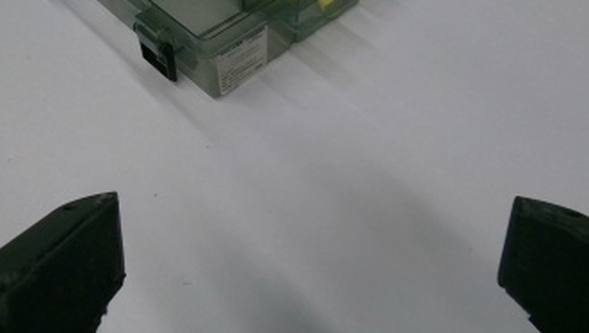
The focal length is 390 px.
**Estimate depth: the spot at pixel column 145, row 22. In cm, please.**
Estimated at 19.5 cm.

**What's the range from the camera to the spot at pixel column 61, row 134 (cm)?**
About 19.7 cm.

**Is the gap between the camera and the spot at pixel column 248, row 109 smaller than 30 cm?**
yes

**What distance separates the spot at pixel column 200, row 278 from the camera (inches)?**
I'd say 6.4 in.

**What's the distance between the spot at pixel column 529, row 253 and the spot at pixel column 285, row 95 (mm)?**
That's roughly 160 mm.

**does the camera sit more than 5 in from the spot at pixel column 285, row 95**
yes

